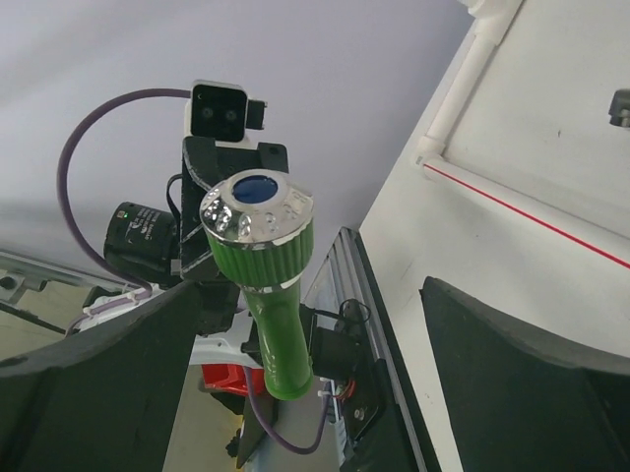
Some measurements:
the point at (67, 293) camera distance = 30.2 inches
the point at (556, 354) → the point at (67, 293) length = 34.9 inches
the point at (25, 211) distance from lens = 28.0 inches
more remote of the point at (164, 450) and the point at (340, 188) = the point at (340, 188)
